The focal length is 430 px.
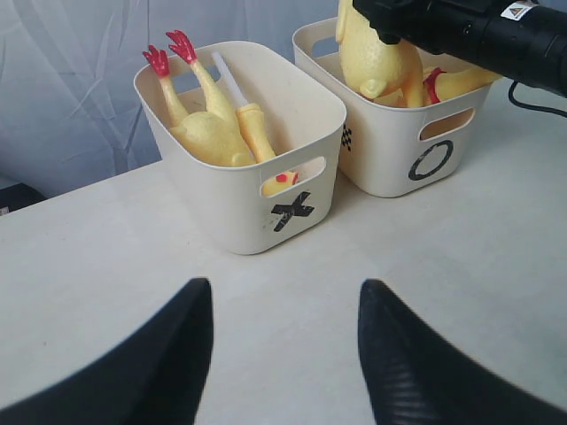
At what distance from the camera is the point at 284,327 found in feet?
1.465

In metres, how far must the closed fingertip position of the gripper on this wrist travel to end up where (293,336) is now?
0.339

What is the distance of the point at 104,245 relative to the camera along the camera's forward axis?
533mm

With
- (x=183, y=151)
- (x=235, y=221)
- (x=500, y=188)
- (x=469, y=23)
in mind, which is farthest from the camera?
(x=500, y=188)

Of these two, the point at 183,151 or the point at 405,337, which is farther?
the point at 183,151

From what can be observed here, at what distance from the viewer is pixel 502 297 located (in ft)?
1.519

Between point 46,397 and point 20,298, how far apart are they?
1.616 ft

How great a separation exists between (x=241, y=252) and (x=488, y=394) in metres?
0.448

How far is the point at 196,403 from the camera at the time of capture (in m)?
0.102

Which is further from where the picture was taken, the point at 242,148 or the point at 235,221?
the point at 242,148

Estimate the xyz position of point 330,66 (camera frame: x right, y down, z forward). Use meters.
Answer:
(0.073, -0.196, 0.682)

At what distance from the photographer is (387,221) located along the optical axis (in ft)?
1.799

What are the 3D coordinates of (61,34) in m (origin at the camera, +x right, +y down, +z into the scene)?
(-0.310, -0.222, 0.618)

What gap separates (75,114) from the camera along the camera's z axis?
715 mm

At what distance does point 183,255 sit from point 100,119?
0.351m

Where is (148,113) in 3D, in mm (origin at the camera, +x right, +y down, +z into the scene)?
(-153, -90, 496)

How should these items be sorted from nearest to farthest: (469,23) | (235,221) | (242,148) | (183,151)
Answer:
1. (469,23)
2. (183,151)
3. (235,221)
4. (242,148)

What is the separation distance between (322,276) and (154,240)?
0.210 m

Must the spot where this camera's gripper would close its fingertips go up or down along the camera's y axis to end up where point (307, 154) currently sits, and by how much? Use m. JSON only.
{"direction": "up", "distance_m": 0.070}

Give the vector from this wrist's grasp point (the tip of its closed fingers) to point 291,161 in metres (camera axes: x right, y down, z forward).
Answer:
(0.006, -0.062, 0.306)

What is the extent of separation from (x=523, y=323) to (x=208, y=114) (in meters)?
0.403

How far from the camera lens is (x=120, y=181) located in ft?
2.039

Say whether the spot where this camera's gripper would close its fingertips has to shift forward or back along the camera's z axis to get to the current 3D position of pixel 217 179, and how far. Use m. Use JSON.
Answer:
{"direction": "forward", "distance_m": 0.297}

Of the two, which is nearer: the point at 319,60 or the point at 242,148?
the point at 242,148

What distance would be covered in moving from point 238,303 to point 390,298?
15.11 inches

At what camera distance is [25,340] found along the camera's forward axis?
44.4 cm

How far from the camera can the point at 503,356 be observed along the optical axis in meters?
0.417
